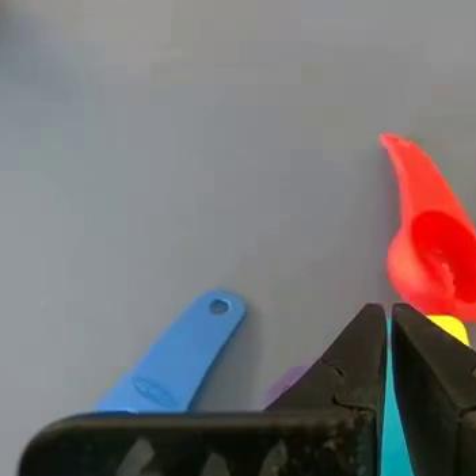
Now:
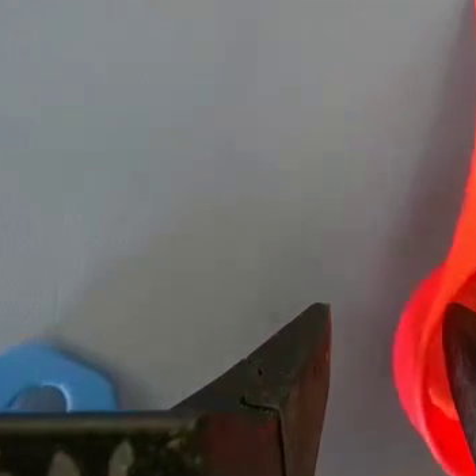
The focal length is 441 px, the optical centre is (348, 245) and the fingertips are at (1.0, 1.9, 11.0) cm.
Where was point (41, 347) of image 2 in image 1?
[217, 291]
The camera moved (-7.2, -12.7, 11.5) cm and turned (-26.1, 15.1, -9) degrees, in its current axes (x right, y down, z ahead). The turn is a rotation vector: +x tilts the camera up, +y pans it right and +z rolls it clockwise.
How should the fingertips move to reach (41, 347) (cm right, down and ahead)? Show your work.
Same point in image 1: (217, 291)
Lens distortion: small
Without the rotation = (217, 291) rotated by (26.1, -15.1, 9) degrees = (69, 37)
Shift in y = 37 - 347 = -310 px
Pixels from centre = 37 - 245 = -208 px
Depth = (focal length * move down - pixels from centre * move ahead) / shift = (441 * (-12.7) - (-208) * 11.5) / (-310) = (-5600.7 - (-2392)) / (-310) = -3208.7 / (-310) = 10.4 cm
Right of the camera = (x - centre x) * depth / focal length = (41 - 348) * 10.4 / 441 = -7.2 cm
Down from the camera = (y - centre y) * depth / focal length = (347 - 245) * 10.4 / 441 = 2.4 cm
From the fingertips = (right, down, depth) - fingertips = (-7.2, 2.4, 10.4) - (1.0, 1.9, 11.0) = (-8.2, 0.5, -0.6) cm
Would the fingertips close on that exact spot? no
